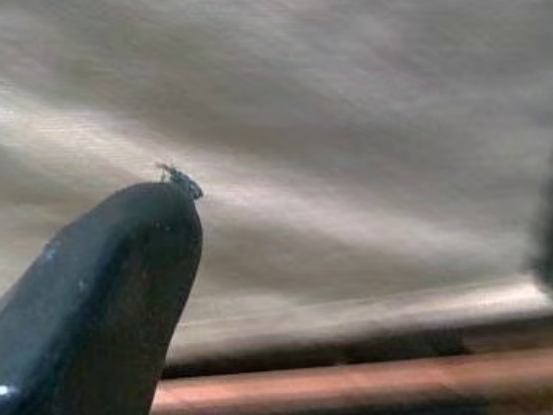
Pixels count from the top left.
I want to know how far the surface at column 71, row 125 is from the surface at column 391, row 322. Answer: 151 mm
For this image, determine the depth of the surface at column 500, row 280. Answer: 261 mm
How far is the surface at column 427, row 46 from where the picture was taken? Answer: 191 mm
